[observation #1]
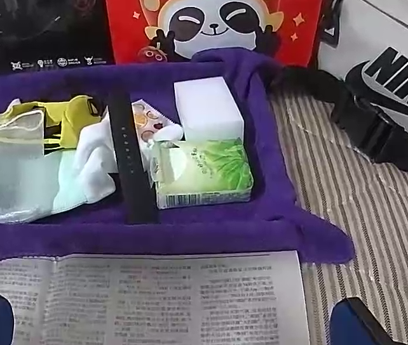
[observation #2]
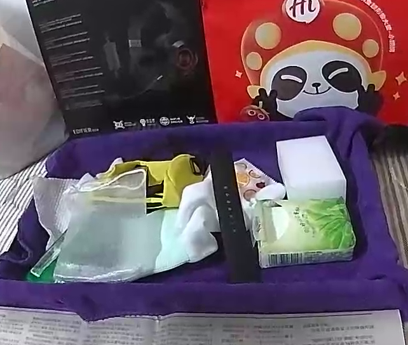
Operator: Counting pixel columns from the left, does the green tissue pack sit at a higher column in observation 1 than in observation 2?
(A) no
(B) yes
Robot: (A)
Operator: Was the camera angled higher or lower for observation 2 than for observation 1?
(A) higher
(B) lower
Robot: (A)
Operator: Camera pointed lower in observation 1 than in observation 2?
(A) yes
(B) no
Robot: (A)
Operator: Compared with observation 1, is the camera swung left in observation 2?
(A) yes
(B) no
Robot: (A)
